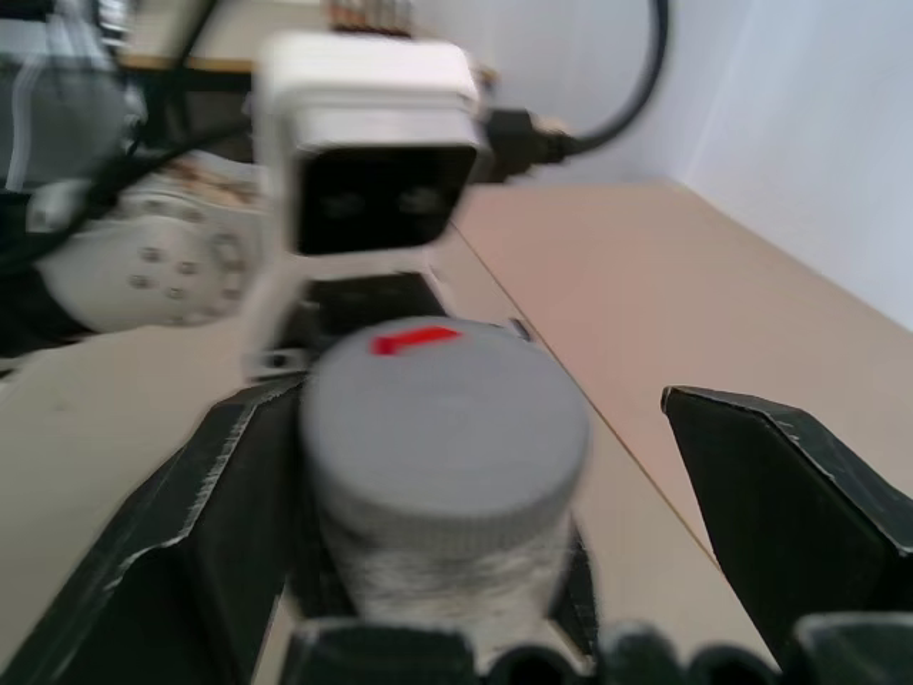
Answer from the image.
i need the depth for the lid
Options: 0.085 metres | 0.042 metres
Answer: 0.085 metres
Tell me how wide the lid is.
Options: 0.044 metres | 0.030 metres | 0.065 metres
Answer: 0.044 metres
